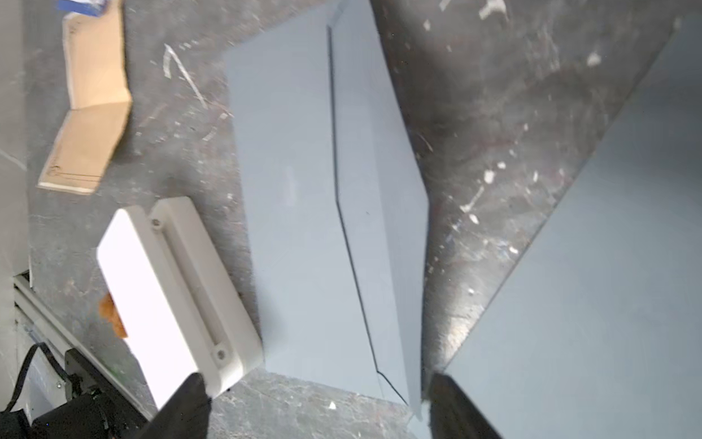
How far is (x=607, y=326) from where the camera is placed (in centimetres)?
16.9

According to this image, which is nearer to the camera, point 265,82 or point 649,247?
point 649,247

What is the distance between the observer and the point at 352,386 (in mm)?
248

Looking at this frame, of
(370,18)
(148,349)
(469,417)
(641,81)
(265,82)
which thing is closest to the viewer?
(469,417)

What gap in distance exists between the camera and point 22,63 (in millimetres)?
458

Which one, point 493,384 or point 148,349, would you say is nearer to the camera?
point 493,384

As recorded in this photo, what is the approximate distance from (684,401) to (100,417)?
1.589 ft

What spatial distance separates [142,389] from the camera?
39.5cm

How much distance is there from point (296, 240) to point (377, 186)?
0.072m

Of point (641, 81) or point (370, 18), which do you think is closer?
point (641, 81)

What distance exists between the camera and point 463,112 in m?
0.181

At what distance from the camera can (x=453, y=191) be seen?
0.627ft

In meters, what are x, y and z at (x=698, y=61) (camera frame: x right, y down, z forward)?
(0.121, -0.052, 0.137)

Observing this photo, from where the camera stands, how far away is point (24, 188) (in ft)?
1.824

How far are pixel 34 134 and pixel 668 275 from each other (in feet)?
2.085

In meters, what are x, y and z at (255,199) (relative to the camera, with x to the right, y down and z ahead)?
(-0.069, -0.014, 0.267)

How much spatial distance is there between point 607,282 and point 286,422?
22.3cm

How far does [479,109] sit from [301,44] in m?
0.114

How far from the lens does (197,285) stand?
0.895 ft

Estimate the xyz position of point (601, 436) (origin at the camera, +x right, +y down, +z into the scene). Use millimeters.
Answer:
(104, 83, 179)

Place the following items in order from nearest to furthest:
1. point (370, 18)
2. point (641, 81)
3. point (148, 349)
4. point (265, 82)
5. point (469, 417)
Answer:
point (469, 417) < point (641, 81) < point (370, 18) < point (265, 82) < point (148, 349)

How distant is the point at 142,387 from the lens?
0.392 m

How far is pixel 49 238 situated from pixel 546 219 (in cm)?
57.4
